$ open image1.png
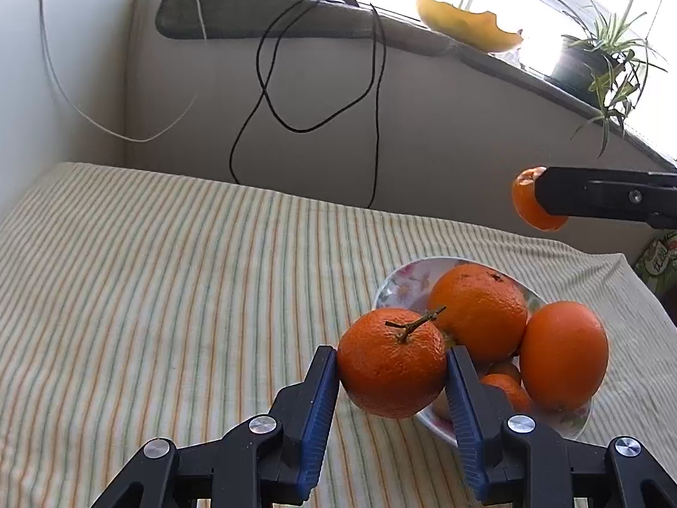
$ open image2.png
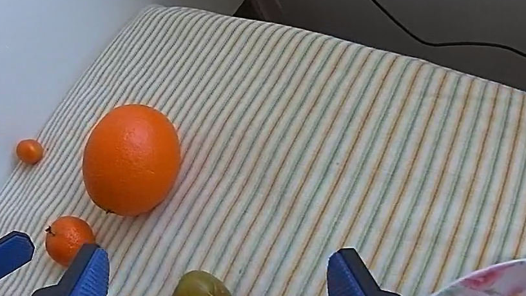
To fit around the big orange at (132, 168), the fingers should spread 6.4 centimetres.
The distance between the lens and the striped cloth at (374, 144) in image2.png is 22.4 centimetres.
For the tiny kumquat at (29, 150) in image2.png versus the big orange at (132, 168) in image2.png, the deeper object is the tiny kumquat.
